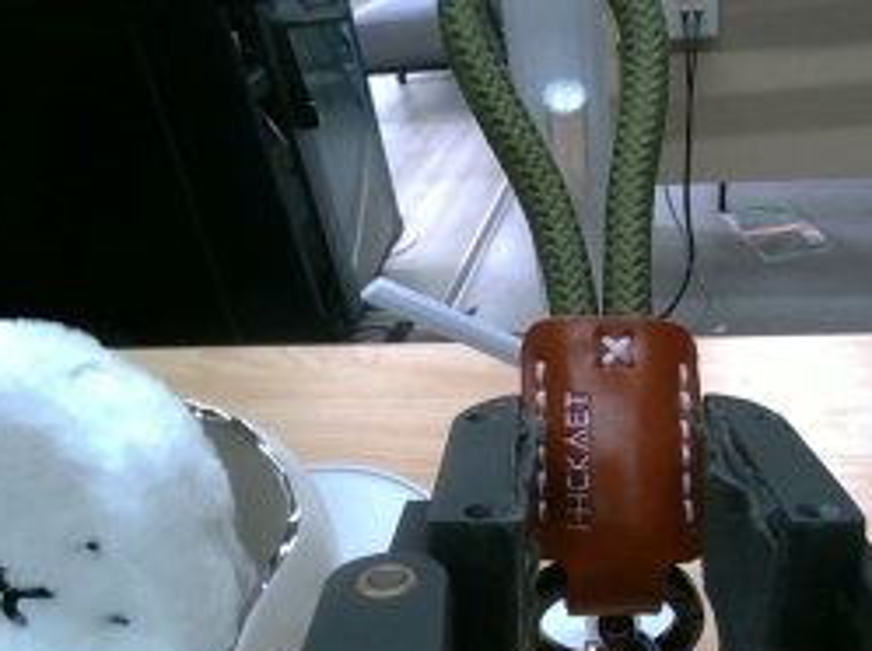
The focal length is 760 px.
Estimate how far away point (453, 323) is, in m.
0.193
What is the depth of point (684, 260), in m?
1.868
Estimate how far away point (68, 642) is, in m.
0.231
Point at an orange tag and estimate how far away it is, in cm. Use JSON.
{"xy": [611, 393], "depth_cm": 9.5}
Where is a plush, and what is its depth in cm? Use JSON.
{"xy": [61, 575], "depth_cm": 22.4}
